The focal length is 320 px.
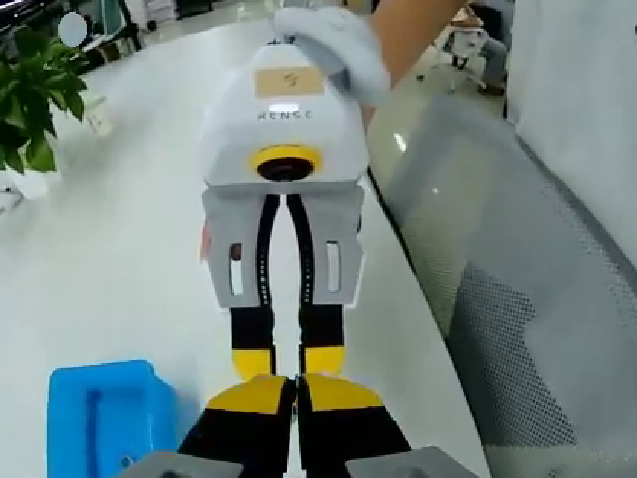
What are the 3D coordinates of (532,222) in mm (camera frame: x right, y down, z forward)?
(197, -14, 249)

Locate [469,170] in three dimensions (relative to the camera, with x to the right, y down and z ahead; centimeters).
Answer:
(15.9, -7.0, 30.6)

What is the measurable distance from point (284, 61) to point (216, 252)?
4.01 inches

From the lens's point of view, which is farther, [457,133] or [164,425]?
[457,133]

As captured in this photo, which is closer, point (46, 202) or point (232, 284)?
point (232, 284)

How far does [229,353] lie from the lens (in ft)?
0.938

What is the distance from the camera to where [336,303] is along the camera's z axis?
0.541 ft

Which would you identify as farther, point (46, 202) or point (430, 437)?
point (46, 202)

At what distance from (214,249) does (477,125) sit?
0.902ft

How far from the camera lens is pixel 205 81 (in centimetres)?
76.4

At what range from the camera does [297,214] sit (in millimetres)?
174

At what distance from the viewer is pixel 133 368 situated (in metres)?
0.224

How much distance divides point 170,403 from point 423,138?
0.381 m

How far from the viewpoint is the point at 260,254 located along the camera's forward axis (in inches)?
6.58

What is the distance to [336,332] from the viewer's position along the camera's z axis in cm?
16.2

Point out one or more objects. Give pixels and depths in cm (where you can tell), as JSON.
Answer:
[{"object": "potted plant", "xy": [12, 115]}, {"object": "container", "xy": [110, 429], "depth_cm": 22.3}]

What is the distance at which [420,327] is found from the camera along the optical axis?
0.292m

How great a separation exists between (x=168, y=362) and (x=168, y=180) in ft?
1.001
